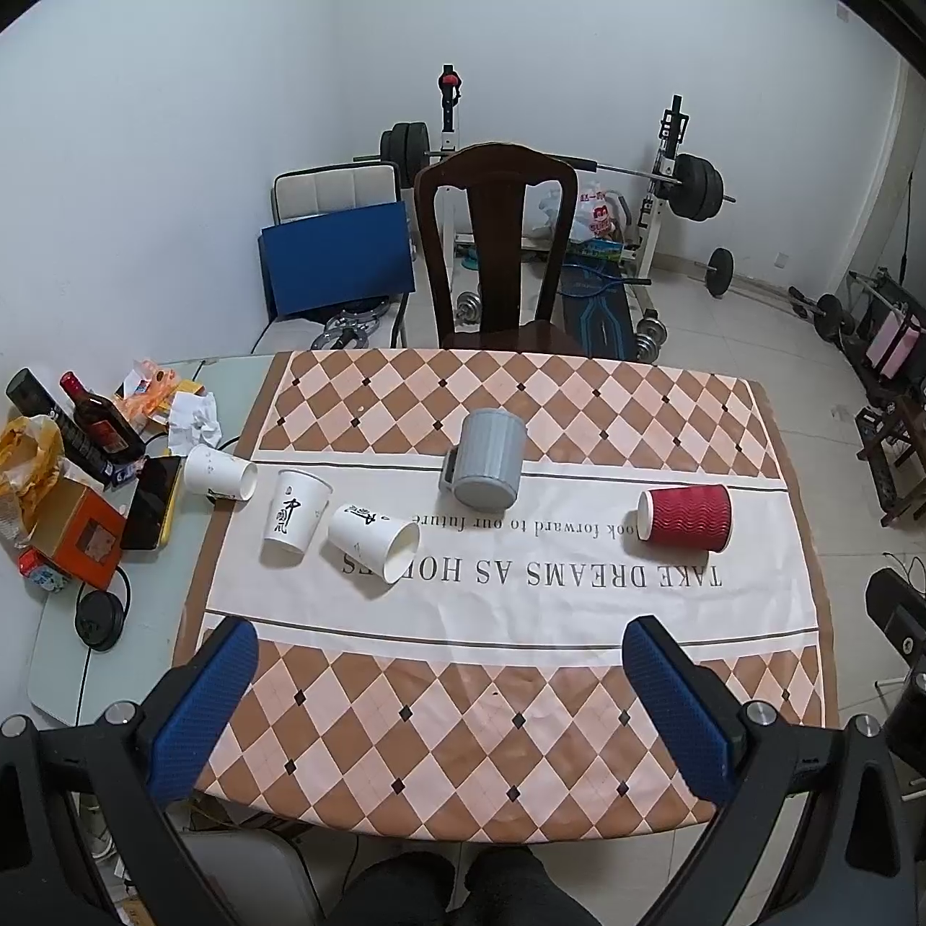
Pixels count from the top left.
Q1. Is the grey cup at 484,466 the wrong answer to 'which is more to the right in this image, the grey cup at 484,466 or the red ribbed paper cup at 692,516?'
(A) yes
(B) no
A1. (A) yes

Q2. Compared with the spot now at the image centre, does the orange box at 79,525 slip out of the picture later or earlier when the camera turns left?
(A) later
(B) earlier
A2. (A) later

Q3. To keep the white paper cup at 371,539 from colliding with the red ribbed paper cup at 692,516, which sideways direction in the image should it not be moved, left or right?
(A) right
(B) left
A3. (A) right

